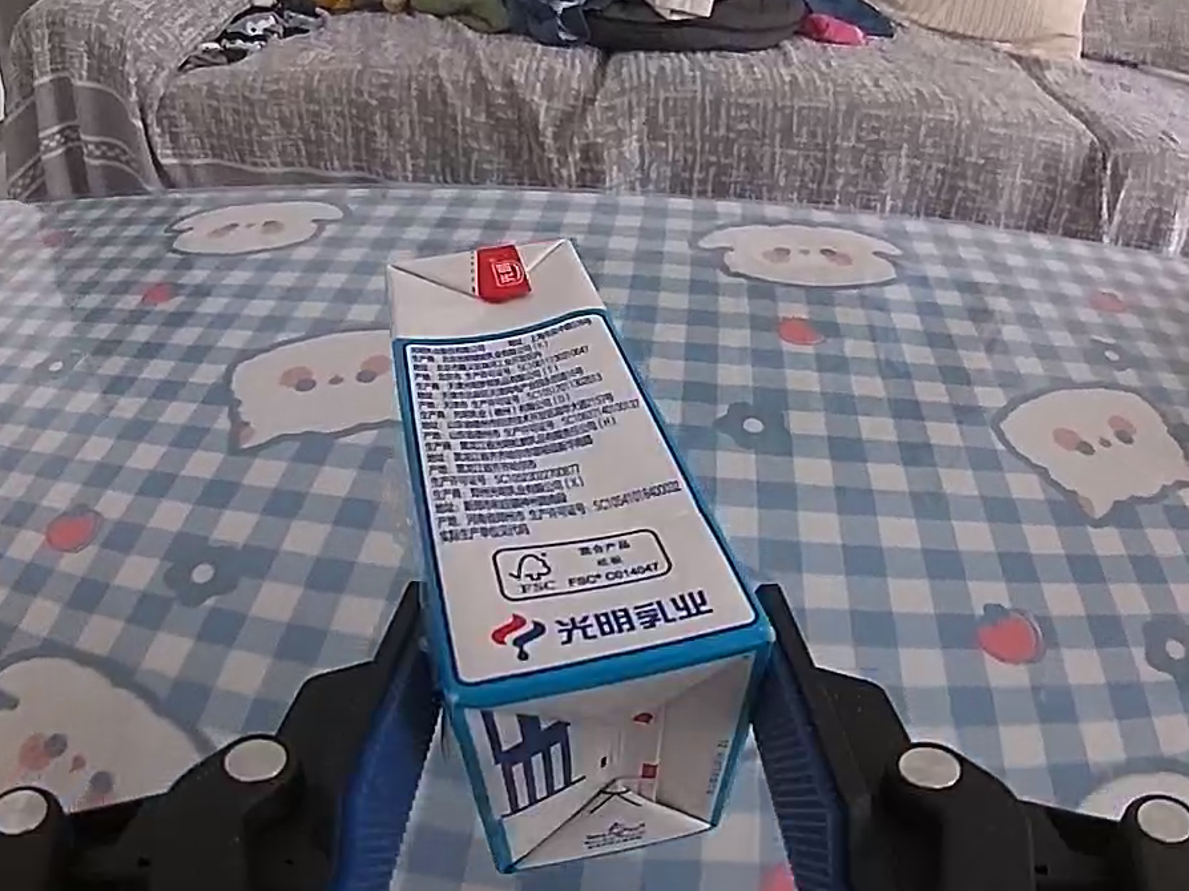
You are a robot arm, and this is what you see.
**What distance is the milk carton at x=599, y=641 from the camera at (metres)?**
~0.096 m.

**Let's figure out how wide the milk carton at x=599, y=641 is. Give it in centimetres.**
~3.9 cm.

